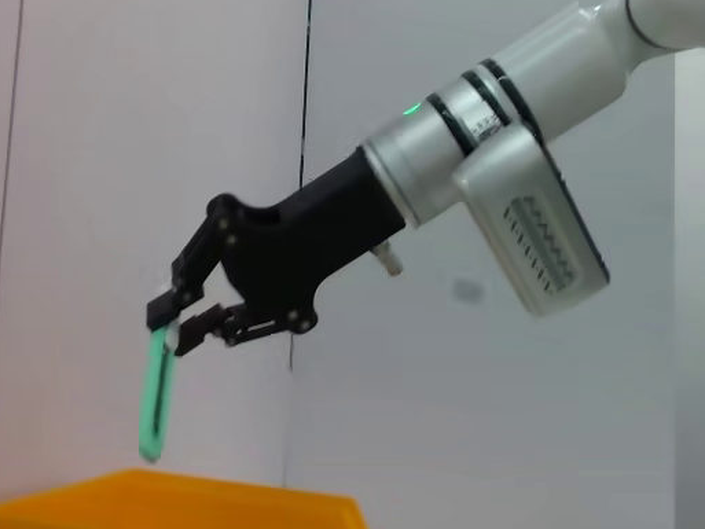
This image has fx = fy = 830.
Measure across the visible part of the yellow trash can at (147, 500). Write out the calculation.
Physical size ≈ 21.1 cm
Opposite edges: (11, 500), (353, 500)
Apparent size = 353 - 11 = 342 px
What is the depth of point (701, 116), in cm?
251.1
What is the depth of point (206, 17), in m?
0.78
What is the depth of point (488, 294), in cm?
86.2
